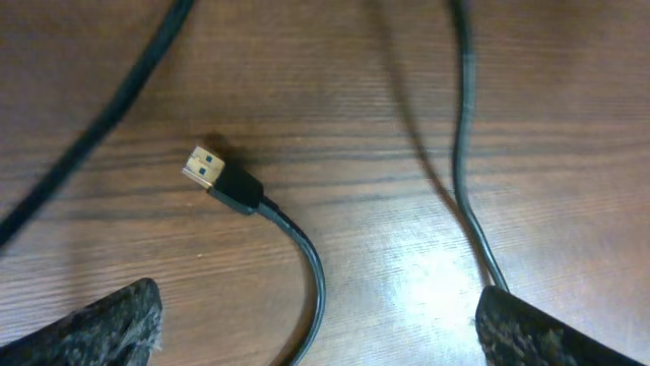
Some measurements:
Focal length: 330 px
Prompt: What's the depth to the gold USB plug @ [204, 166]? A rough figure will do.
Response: about 0.13 m

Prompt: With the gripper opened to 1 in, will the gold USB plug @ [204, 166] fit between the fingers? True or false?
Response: true

